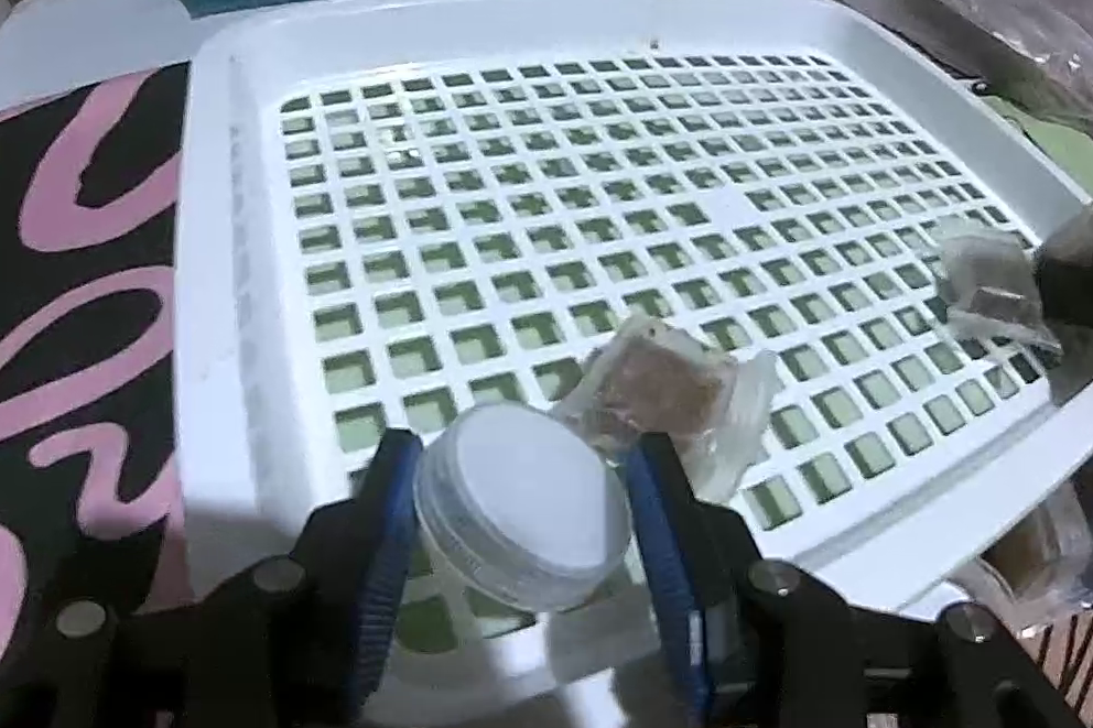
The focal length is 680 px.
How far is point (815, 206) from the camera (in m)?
0.21
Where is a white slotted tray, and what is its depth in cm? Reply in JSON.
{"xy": [434, 197], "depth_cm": 19.4}
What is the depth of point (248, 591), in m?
0.07
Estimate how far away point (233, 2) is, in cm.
31.9
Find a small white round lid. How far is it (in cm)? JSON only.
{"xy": [532, 480], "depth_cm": 11.5}
